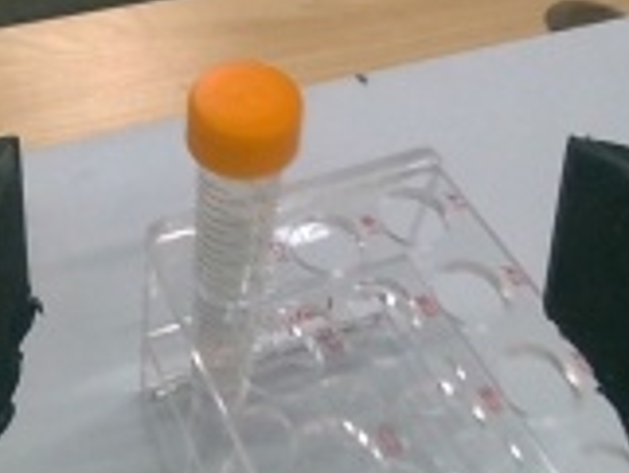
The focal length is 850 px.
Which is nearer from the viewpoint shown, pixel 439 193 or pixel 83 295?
pixel 439 193

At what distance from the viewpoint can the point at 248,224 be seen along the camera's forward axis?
164 mm

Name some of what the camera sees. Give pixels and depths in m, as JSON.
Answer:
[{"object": "orange screw cap", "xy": [244, 123], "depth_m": 0.148}]

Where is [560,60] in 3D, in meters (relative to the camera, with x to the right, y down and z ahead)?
(0.105, -0.077, 0.380)

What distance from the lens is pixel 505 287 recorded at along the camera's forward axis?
0.200 m

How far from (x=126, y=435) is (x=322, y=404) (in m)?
0.085

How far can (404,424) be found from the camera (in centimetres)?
17.4

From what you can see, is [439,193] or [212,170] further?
[439,193]

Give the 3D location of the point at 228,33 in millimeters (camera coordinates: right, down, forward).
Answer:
(-41, -95, 392)

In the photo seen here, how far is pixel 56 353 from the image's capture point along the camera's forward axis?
0.247 metres

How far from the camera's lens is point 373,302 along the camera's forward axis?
7.52 inches

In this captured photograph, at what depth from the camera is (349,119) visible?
334 millimetres

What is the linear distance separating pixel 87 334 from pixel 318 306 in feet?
0.318

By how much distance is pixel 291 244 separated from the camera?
19.8 centimetres

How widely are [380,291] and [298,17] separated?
24.6cm

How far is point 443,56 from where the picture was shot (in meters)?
0.369

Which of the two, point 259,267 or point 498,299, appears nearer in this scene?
point 259,267

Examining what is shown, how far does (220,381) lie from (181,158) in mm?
149
